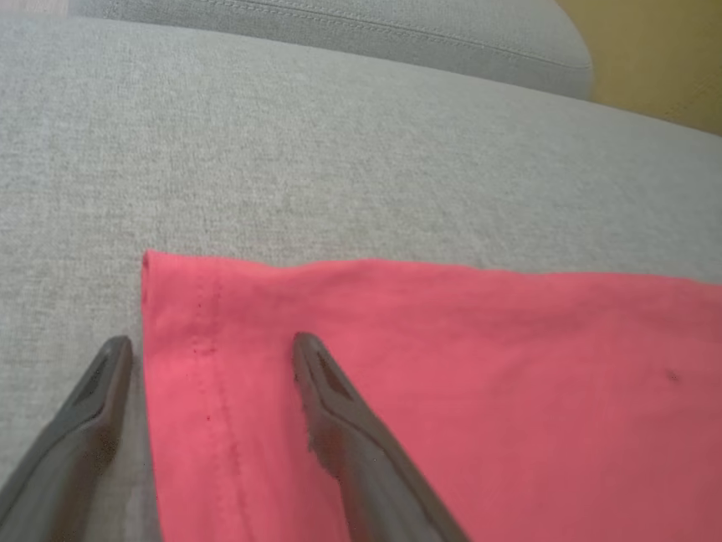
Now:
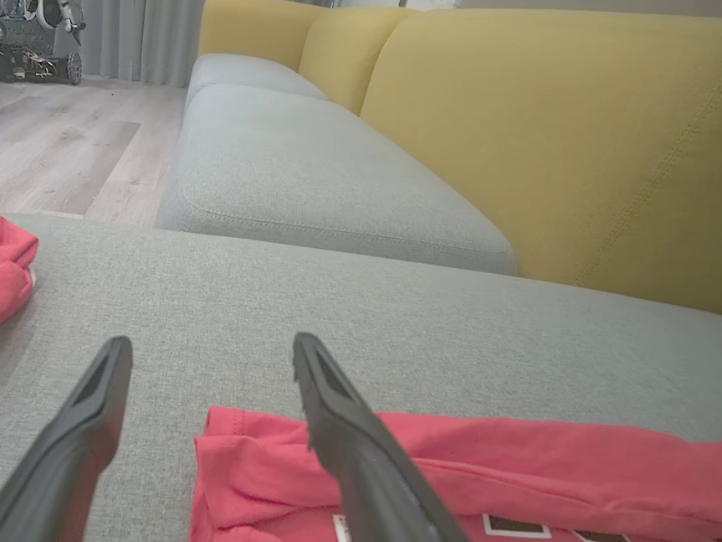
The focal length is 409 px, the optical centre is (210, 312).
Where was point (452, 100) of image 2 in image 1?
out of view
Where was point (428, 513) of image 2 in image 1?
on the gripper
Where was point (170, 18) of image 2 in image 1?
out of view
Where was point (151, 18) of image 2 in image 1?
out of view
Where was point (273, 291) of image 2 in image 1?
[307, 160]
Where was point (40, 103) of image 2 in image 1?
out of view
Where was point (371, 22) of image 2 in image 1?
out of view
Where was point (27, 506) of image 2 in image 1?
on the gripper
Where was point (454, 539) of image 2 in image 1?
on the gripper
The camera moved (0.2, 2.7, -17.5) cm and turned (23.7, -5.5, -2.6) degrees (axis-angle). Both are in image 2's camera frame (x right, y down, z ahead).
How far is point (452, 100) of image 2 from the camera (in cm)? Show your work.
Match in image 1: out of view, so can't triangulate
Estimated depth ≈ 90.4 cm
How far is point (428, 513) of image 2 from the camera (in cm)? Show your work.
Match in image 1: it moves with the camera, so can't triangulate
Estimated depth ≈ 5.9 cm
